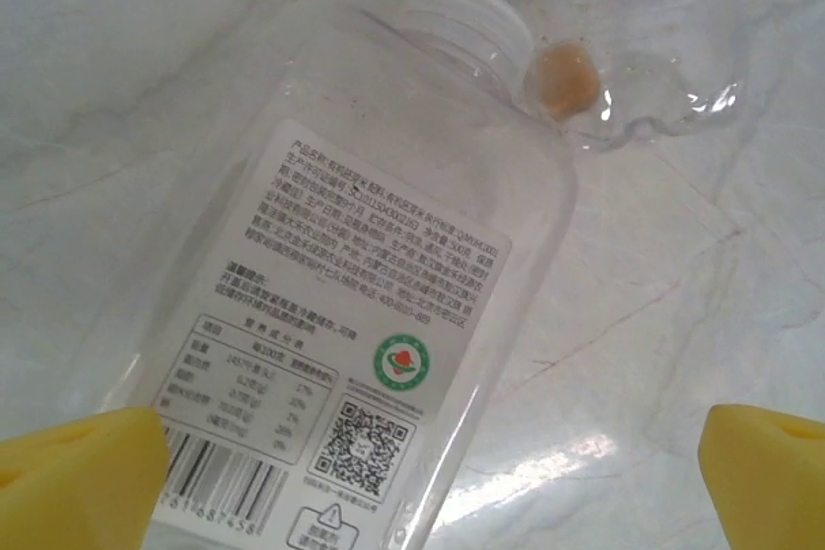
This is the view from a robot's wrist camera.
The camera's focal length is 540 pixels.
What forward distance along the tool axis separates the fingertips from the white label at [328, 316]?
27 mm
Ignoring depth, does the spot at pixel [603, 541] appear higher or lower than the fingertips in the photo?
lower
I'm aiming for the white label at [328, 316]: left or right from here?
left
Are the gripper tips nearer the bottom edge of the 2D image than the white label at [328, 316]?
yes
